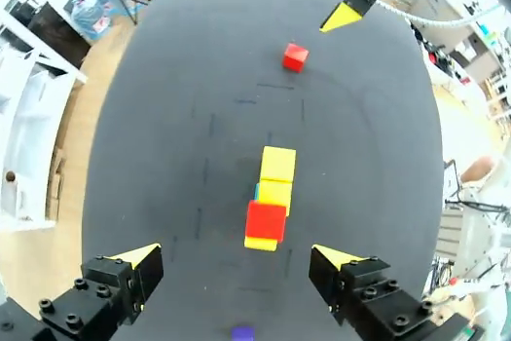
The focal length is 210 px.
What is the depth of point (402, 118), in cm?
27.4
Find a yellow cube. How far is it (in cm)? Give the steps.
Pixel: (278, 159)
Opposite edges: (262, 162), (294, 166)
Size in the image = √((294 − 262)² + (166 − 162)²) = 32 px
True size ≈ 3.1 cm
Distance = focal length × true size ÷ size in the image = 210 × 3.1 ÷ 32 = 20.3 cm
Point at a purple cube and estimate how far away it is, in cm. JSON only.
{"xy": [241, 333], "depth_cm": 23.5}
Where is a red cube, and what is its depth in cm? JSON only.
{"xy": [296, 56], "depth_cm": 26.3}
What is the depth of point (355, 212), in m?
0.263
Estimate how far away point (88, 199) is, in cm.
28.8
